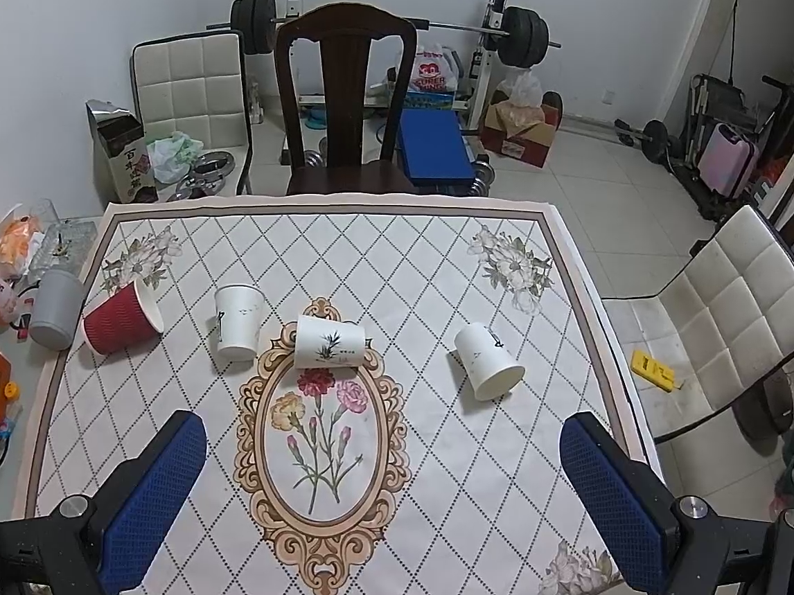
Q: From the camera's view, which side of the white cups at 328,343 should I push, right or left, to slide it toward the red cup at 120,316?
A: right
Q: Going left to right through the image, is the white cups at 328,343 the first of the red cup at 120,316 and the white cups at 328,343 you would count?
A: no
